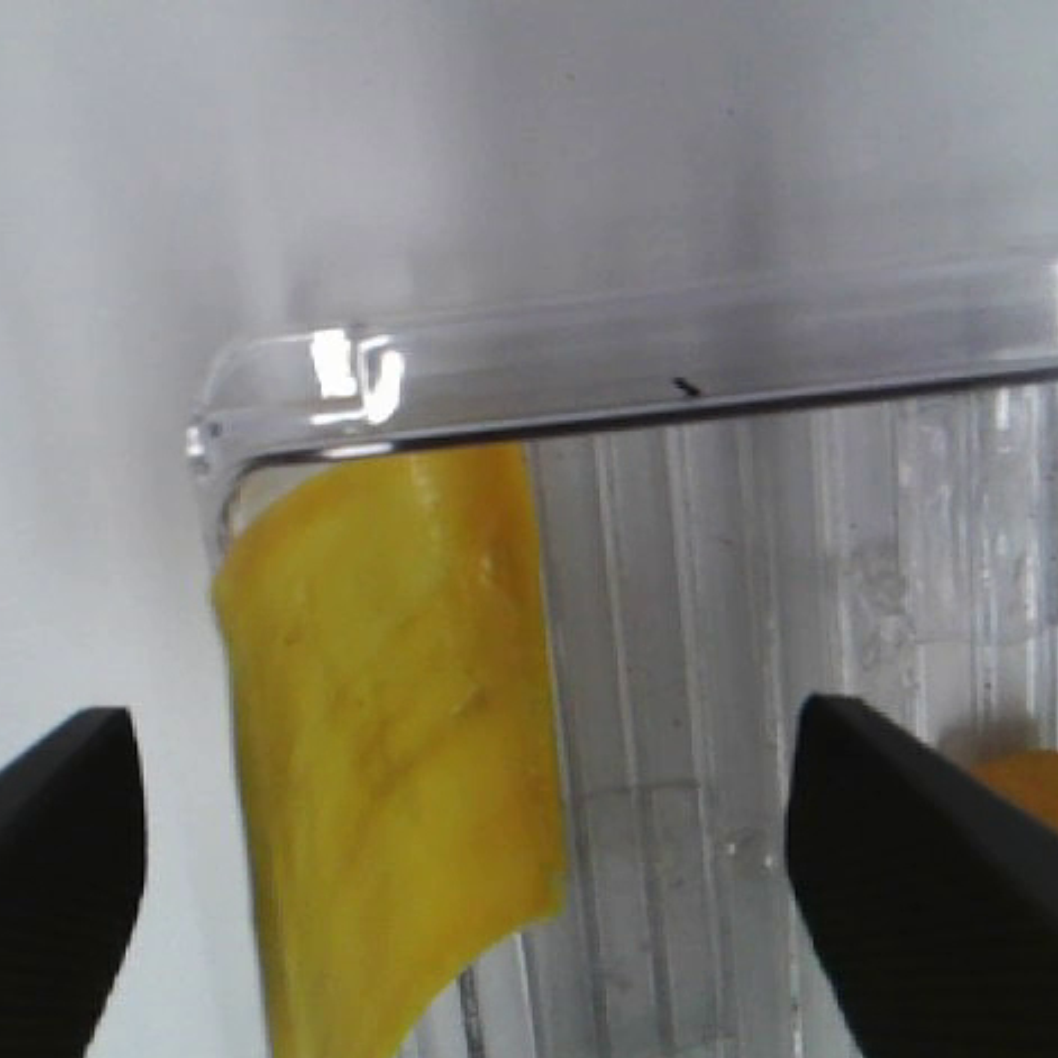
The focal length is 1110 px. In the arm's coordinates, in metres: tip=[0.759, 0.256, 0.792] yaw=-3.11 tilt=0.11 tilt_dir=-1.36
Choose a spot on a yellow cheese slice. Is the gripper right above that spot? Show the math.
Yellow cheese slice: pixel (380, 600)
Spot straight below the gripper: (462, 618)
Offset right in the image ≈ -0.012 m
Offset up in the image ≈ 0.005 m
Image right, in the arm's axes = (cos(yaw), sin(yaw)) = (cos(-3.11), sin(-3.11)) = (-1.000, -0.032)
Image up, in the arm's axes = (-sin(yaw), cos(yaw)) = (0.032, -1.000)
Move = offset right × image right + offset up × image up = -0.012 × (-1.000, -0.032) + 0.005 × (0.032, -1.000) = (0.012, -0.005) m
New position = tip + move = (0.759, 0.256) + (0.012, -0.005) = (0.771, 0.251) m
Length of the move = √(0.012² + (-0.005)²) = 0.013 m
Lined up (within 0.02 m)? 0.013 < 0.02, so yes
